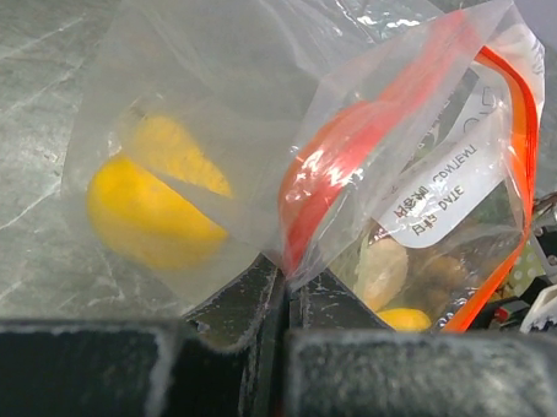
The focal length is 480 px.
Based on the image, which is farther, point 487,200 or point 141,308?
point 141,308

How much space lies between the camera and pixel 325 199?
105 mm

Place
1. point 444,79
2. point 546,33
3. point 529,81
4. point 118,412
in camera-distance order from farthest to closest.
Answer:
point 546,33, point 529,81, point 444,79, point 118,412

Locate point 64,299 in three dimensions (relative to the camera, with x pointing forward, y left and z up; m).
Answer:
(0.345, 0.147, -0.063)

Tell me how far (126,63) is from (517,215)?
0.330 metres

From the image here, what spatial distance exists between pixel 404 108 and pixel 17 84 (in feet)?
1.116

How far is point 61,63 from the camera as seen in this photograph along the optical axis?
0.388m

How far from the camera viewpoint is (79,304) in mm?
347

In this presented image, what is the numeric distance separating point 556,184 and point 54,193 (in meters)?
0.596

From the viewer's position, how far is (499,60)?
0.178 metres

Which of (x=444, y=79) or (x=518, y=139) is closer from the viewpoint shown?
(x=444, y=79)

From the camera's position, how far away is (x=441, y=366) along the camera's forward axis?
0.114 feet

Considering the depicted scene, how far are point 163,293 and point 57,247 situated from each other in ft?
0.268

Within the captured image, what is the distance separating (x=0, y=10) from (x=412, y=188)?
1.203 ft

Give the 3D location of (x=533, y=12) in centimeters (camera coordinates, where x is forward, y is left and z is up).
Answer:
(68.0, -38.5, 29.6)

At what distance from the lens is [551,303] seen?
267mm

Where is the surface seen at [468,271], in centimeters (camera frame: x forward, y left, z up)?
(18.8, -7.6, -2.5)

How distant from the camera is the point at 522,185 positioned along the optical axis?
0.632ft

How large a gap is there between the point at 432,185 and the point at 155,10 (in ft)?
1.082

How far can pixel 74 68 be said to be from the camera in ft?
1.283

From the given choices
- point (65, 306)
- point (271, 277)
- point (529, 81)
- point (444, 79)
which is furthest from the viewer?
point (65, 306)

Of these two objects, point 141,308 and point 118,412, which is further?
point 141,308

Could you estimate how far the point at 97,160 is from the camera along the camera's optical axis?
379 millimetres
